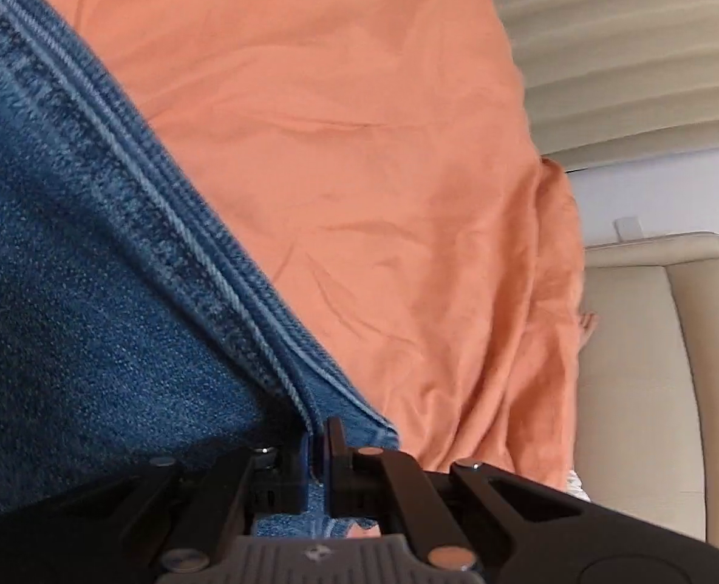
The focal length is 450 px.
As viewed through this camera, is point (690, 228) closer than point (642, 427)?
No

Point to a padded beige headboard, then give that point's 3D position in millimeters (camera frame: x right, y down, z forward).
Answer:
(647,397), at (625, 212, 817)

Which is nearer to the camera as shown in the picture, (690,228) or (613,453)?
(613,453)

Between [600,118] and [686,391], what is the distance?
0.79 meters

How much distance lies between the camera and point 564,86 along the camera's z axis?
3.561 ft

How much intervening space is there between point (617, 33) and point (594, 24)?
2.71 inches

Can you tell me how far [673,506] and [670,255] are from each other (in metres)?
0.59

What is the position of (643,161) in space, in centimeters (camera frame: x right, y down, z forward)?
(88.6, -42.1, 117.4)

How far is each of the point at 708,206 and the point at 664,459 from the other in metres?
0.77

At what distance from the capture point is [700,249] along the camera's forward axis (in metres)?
0.90

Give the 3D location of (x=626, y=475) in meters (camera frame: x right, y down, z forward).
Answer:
(0.564, 0.365, 0.767)

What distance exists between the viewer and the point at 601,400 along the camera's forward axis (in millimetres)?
861

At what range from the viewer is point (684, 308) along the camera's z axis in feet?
2.86

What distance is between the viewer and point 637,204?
1.18 meters

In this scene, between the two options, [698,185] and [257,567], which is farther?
[698,185]

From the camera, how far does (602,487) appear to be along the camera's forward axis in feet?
2.55

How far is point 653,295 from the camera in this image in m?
0.91

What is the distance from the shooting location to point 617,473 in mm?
777

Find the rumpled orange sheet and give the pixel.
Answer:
(356,124)
